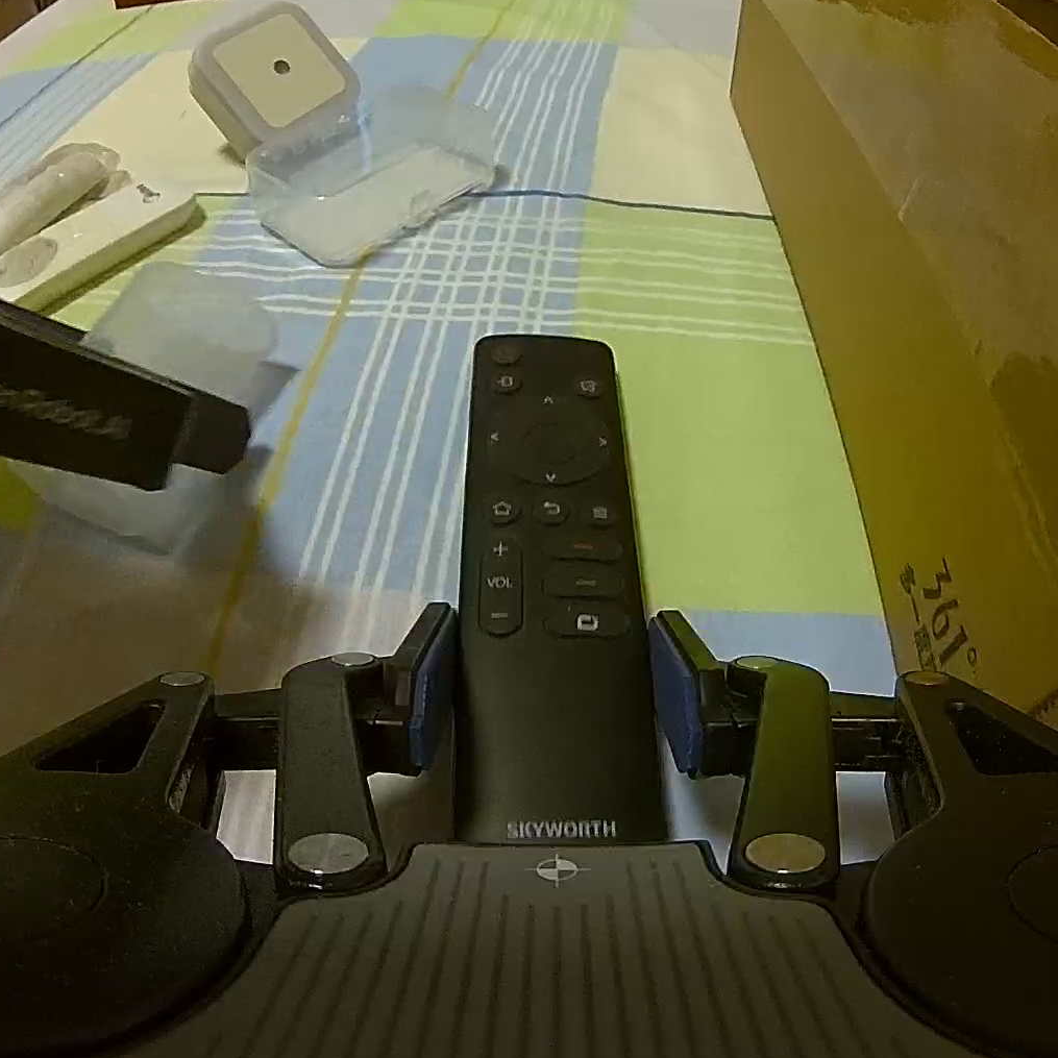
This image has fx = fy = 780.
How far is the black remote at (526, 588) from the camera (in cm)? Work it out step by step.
Physical span ~ 3.5 cm
Edges: (459, 588), (643, 588)
Apparent span = 643 - 459 = 184 px
Depth = focal length * physical span / apparent span = 780 * 3.5 / 184 = 14.8 cm
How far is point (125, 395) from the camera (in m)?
0.114
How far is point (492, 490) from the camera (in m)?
0.163
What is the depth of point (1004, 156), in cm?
11.6
